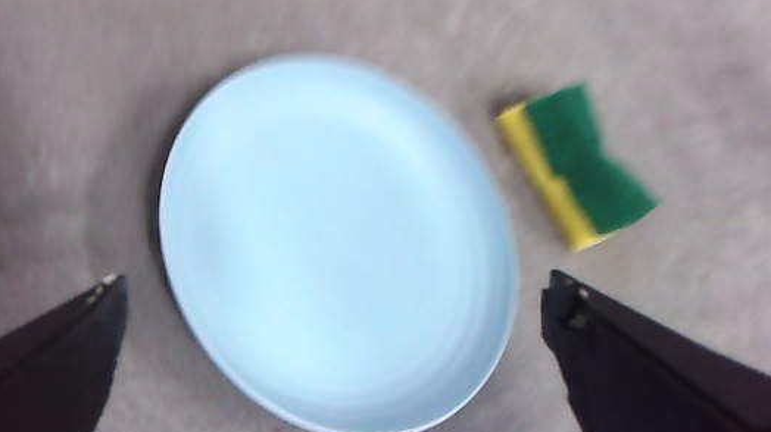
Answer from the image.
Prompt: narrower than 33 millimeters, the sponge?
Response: no

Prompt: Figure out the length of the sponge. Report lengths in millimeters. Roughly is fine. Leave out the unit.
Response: 97

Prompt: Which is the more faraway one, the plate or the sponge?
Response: sponge

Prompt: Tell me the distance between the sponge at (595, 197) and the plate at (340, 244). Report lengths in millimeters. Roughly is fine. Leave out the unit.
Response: 182

